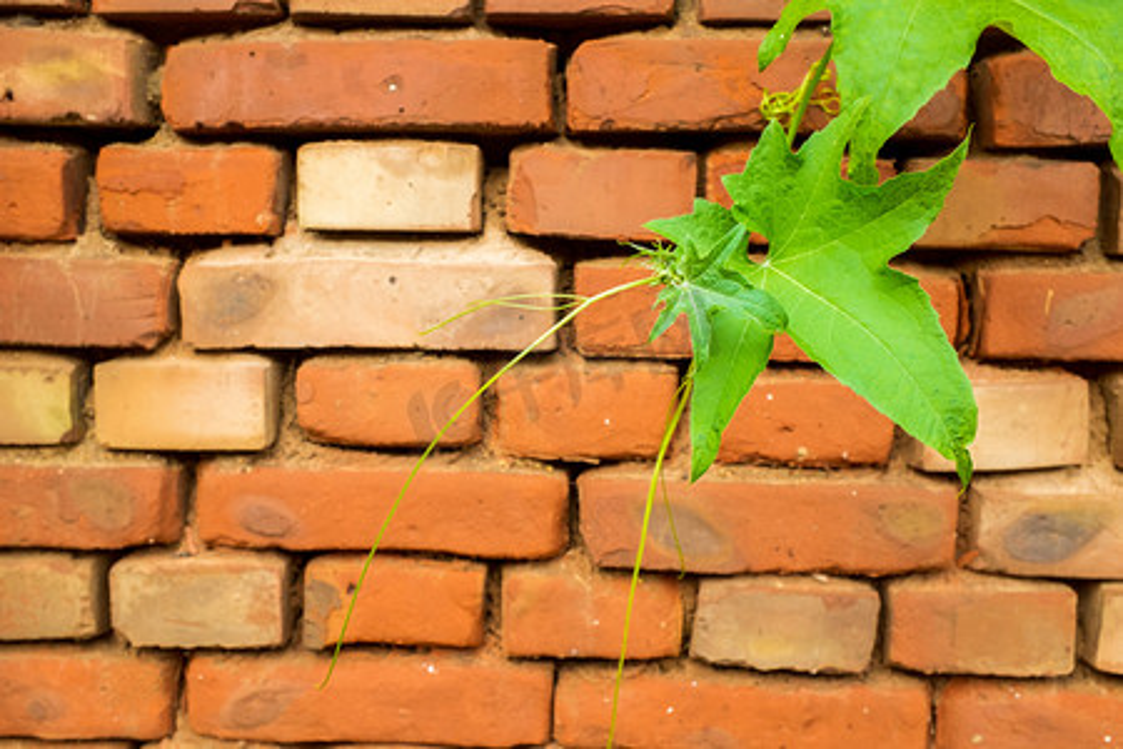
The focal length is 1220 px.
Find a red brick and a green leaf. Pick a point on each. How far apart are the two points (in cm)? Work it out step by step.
Red brick: pixel (363, 86), depth ≈ 75.0 cm
Green leaf: pixel (859, 278), depth ≈ 59.7 cm
Gap in the image plane ≈ 29.8 cm
Depth gap = 75.0 − 59.7 = 15.3 cm
Distance = √(gap in the image plane² + depth gap²) = √(29.8² + 15.3²) = 33.5 cm
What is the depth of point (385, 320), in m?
0.76
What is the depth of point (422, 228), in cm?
76.0
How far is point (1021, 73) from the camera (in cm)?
73.4
